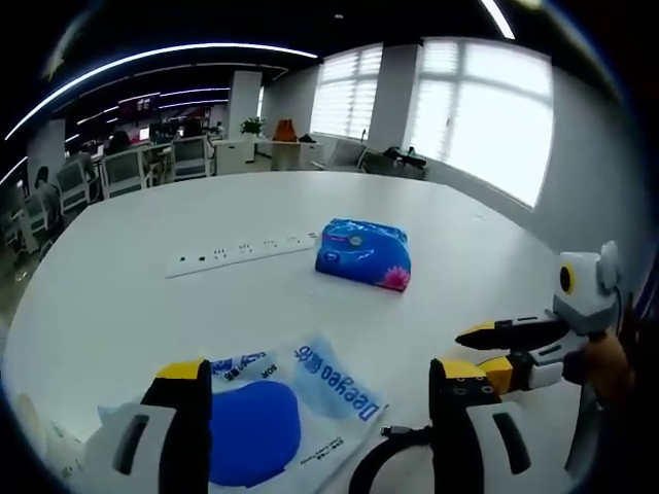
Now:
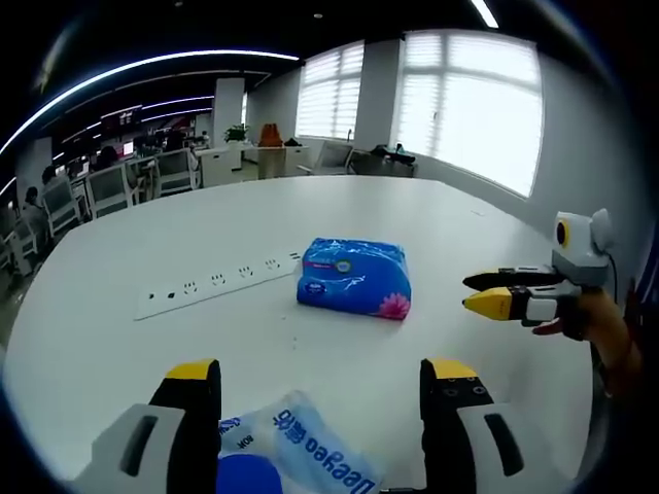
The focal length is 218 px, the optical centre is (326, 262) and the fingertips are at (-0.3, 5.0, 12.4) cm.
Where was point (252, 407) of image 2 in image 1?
[275, 346]
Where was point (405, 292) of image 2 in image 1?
[406, 266]
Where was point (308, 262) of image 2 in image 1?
[327, 236]
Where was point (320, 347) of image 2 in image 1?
[334, 304]
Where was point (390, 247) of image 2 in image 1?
[396, 230]
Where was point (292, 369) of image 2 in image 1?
[310, 318]
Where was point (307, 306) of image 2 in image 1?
[323, 273]
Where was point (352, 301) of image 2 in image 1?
[362, 270]
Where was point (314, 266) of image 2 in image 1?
[332, 239]
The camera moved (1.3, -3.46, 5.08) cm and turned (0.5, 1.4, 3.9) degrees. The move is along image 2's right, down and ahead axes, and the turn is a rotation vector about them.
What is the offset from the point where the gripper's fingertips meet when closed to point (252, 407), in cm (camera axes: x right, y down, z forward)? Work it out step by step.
In image 1: (275, 346)
Lens distortion: too large to triangulate
Depth by eye ≈ 14.7 cm
Right of the camera ≈ -6.3 cm
Down from the camera ≈ 12.3 cm
From the fingertips = (right, down, depth) − fingertips = (-6.3, 12.3, 14.7) − (-0.3, 5.0, 12.4) = (-6.0, 7.3, 2.3) cm
Between the fingers? no
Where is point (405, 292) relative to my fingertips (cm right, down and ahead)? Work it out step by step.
In image 1: (406, 266)
Lens distortion: too large to triangulate
Depth by eye ≈ 24.2 cm
Right of the camera ≈ 9.2 cm
Down from the camera ≈ 3.6 cm
From the fingertips = (right, down, depth) − fingertips = (9.2, 3.6, 24.2) − (-0.3, 5.0, 12.4) = (9.5, -1.4, 11.8) cm
Between the fingers? no
